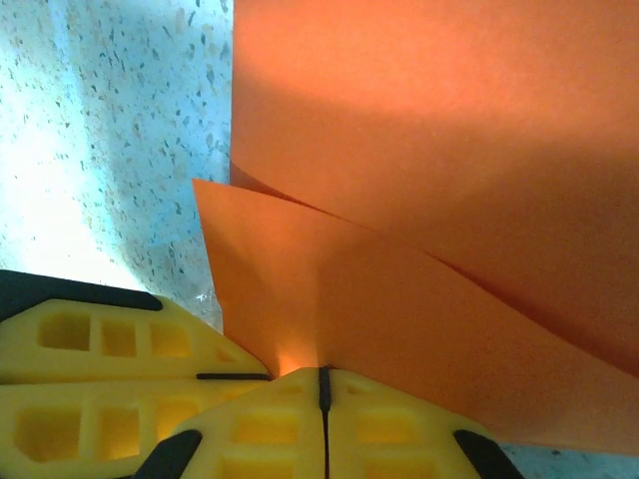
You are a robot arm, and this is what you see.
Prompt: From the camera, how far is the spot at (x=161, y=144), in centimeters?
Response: Maybe 10.5 centimeters.

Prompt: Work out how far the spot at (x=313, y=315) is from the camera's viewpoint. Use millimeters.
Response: Looks like 85 millimeters.

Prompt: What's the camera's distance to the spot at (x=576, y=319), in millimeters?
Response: Looks like 53 millimeters.

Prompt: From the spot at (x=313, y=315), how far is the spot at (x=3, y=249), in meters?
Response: It comes to 0.294 meters.

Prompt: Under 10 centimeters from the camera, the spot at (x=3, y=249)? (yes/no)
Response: no

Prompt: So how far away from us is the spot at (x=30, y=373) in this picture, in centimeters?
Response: Approximately 7.4 centimeters.

